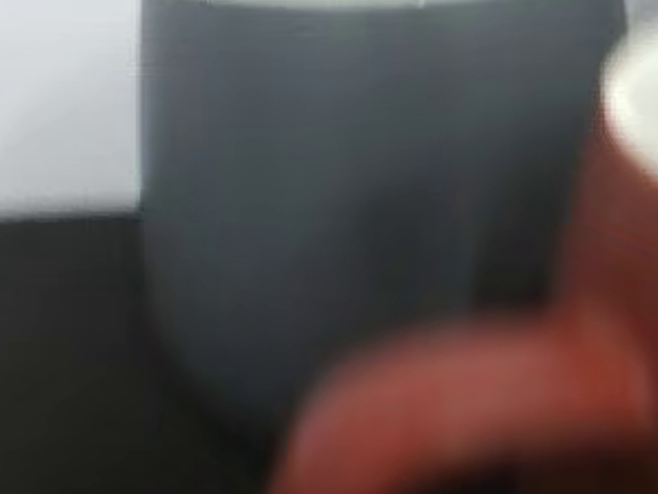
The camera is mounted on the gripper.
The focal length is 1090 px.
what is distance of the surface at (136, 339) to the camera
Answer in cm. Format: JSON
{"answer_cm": 22.2}

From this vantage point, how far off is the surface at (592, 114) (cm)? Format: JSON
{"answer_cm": 17.7}

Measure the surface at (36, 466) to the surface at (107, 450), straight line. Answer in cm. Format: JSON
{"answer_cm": 1.2}

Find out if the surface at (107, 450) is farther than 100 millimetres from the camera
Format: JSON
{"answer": true}

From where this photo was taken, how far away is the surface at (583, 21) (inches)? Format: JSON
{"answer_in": 6.8}

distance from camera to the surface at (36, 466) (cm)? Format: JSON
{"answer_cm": 18.6}

